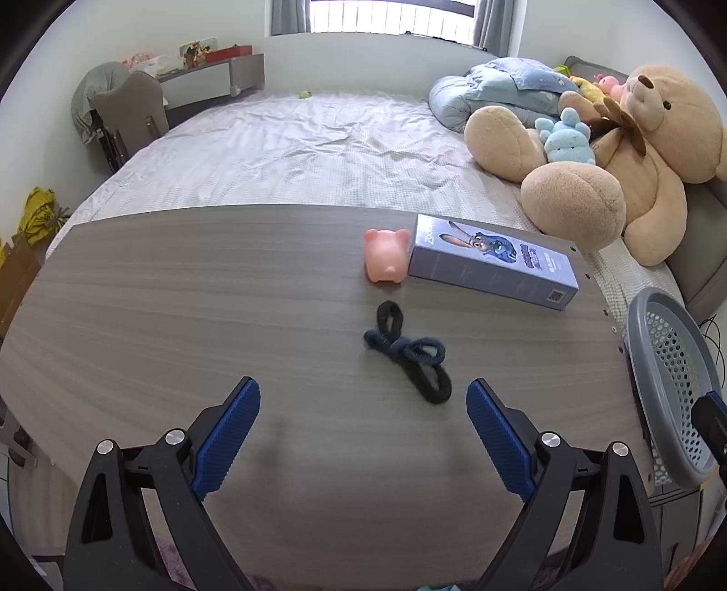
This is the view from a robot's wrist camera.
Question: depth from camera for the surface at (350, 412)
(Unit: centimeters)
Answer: 15.1 centimeters or so.

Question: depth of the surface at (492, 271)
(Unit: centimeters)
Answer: I'd say 19.6 centimeters.

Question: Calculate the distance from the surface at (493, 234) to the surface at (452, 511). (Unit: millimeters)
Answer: About 207 millimeters, straight-line.

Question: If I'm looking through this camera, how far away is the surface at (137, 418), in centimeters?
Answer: 12.9 centimeters from the camera.

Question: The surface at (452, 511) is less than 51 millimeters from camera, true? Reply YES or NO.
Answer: NO

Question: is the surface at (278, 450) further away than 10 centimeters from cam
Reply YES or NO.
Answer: YES

